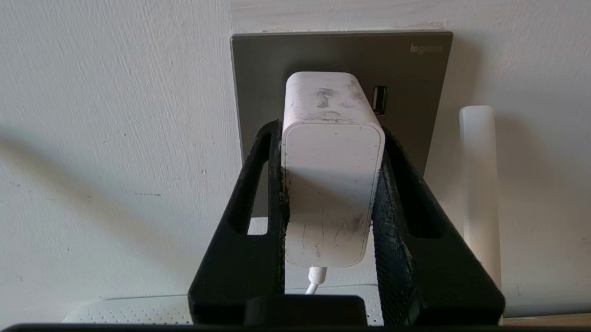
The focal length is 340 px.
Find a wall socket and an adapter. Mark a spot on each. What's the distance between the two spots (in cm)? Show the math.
Wall socket: pixel (411, 91), depth ≈ 14.3 cm
Adapter: pixel (332, 164), depth ≈ 10.4 cm
Gap across the image ≈ 4.7 cm
Depth gap = 14.3 − 10.4 = 3.9 cm
Total distance = √(gap across the image² + depth gap²) = √(4.7² + 3.9²) = 6.1 cm
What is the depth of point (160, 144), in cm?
16.0
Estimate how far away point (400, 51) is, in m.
0.134
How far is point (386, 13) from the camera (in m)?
0.134
